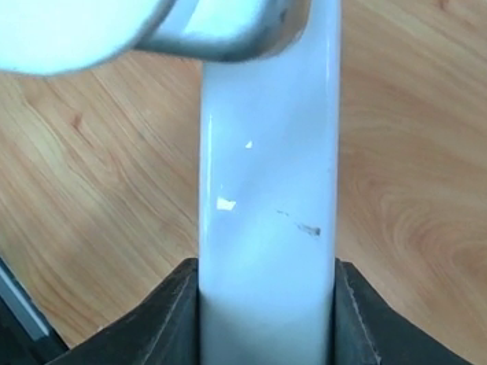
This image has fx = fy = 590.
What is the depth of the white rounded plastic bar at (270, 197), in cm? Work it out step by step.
True span ≈ 2.6 cm
Edge pixels: (200, 195), (335, 199)
Apparent span = √((335 - 200)² + (199 - 195)²) = 135 px
Depth = focal length · true span / apparent span = 590 · 2.6 / 135 = 11.4 cm
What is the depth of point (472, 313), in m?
0.249
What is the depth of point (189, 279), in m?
0.128
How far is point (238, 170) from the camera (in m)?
0.115
